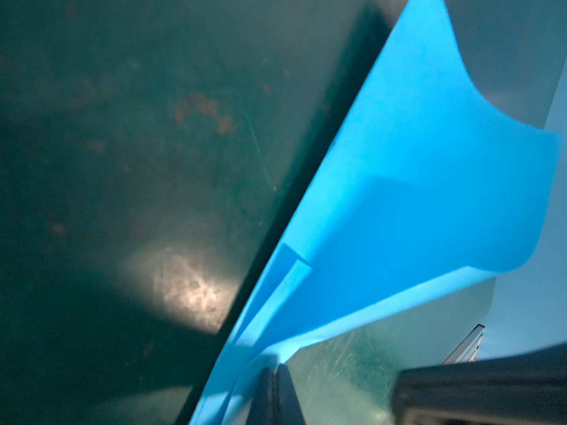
[INFO] the dark mass located at column 516, row 389 depth (from camera): 67 mm.
[INFO] the spot at pixel column 68, row 345 z distance from camera: 48 mm.
[INFO] range to the spot at pixel column 486, row 22: 164 mm.
